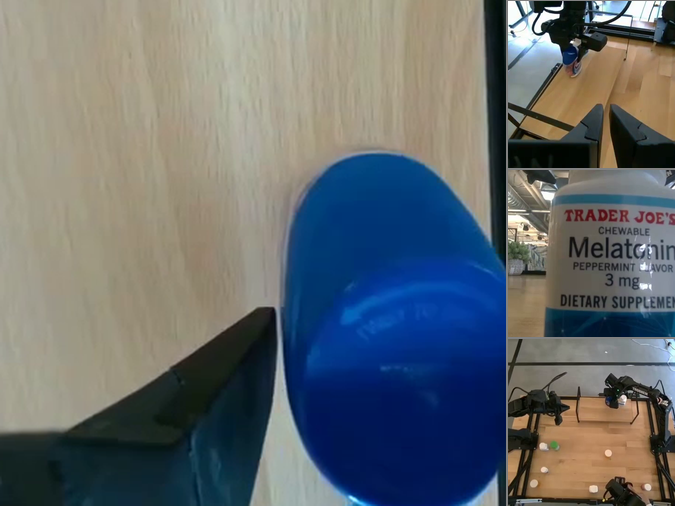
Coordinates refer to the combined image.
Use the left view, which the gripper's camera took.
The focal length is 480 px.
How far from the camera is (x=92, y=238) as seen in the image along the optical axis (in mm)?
144

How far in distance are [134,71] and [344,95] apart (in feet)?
0.19

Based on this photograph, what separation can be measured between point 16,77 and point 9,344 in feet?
0.25

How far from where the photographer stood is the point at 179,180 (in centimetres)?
14.0

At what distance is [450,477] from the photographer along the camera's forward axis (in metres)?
0.08

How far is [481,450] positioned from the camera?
0.248 ft

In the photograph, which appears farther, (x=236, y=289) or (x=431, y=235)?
(x=236, y=289)

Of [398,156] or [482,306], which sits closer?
[482,306]

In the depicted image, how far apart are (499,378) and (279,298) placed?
0.08 meters

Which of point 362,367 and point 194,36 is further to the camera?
point 194,36

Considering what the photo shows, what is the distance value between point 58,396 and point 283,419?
0.07m

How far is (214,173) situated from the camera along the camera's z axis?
0.14 metres

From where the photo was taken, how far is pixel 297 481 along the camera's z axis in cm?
16.8

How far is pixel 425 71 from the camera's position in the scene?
0.435 feet

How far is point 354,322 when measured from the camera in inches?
2.82

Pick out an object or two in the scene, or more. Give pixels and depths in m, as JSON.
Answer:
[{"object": "blue bottle", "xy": [403, 342], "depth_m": 0.072}]

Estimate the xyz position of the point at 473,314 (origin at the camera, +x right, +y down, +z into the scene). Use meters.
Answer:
(0.035, 0.010, 0.070)

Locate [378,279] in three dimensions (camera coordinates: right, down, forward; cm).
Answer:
(1.9, 0.4, 7.1)
